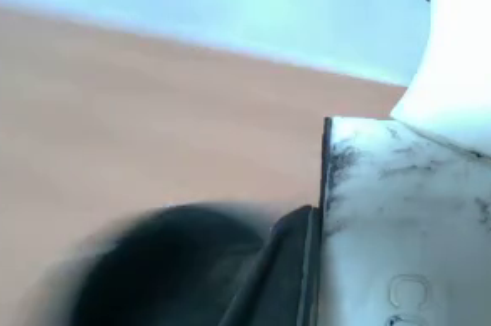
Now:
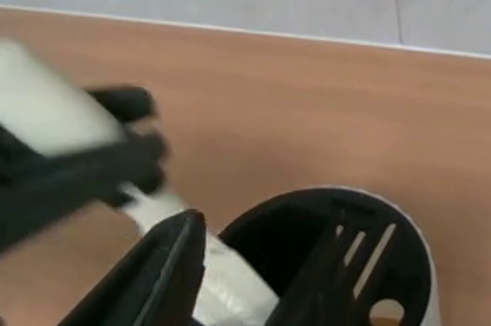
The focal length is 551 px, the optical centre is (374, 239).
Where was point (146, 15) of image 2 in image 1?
[105, 8]
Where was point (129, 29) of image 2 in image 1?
[87, 20]
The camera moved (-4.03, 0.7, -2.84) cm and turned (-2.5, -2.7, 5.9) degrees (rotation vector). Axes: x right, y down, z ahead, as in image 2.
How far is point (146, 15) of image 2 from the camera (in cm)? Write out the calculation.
Match in image 1: (105, 8)
Lens distortion: small
With the camera's turn undone = (105, 8) rotated by (2.5, 2.7, -5.9) degrees = (109, 13)
Disparity in x = 109 - 146 = -37 px
Pixels from centre = 109 - 374 = -265 px
Depth = (focal length · move right - pixels from centre · move ahead) / disparity = (551 · (-4.03) - (-265) · (-2.84)) / (-37) = (-2220.53 - 752.6) / (-37) = -2973.13 / (-37) = 80.4 cm
